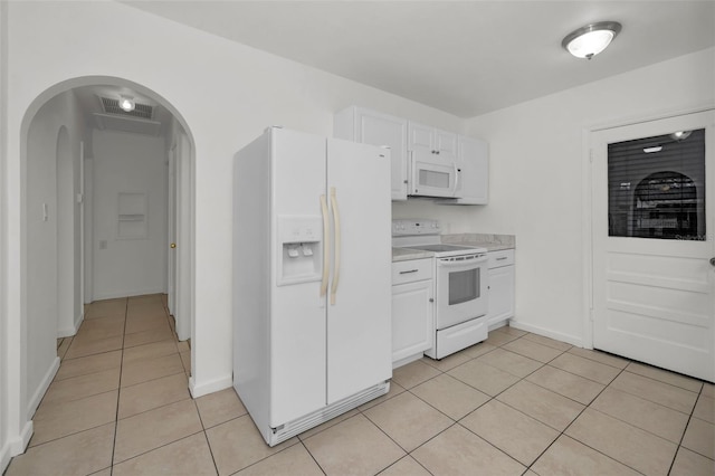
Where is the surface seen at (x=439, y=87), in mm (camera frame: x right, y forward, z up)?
(804, 3137, 1471)

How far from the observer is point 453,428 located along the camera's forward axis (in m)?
1.90

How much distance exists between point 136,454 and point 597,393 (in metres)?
2.92

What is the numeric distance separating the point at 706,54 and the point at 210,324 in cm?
418

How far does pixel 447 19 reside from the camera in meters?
2.08

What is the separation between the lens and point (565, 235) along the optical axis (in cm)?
317

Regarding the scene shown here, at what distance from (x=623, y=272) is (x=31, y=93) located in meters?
4.38

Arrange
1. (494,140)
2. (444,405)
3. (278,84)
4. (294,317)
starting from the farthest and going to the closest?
(494,140) > (278,84) > (444,405) > (294,317)

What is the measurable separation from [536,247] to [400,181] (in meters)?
1.70

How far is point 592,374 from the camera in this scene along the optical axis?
2.56 metres

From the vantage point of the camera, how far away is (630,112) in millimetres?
2771

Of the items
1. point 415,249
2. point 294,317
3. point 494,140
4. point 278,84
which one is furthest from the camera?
point 494,140

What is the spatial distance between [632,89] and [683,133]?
54 cm

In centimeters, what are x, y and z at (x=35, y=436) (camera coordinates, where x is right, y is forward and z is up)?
(-181, 179, -111)

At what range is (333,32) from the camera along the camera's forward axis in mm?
2236

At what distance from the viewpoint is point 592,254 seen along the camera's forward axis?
3.00 m

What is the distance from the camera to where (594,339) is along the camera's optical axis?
301cm

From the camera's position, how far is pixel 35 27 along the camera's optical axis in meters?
1.74

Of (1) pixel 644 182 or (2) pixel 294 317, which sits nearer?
(2) pixel 294 317

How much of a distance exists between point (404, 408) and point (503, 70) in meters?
2.83

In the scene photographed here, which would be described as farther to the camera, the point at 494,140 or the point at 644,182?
the point at 494,140

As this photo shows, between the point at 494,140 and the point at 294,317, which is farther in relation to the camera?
the point at 494,140

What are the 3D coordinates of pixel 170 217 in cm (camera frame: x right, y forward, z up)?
(-244, 418, 27)
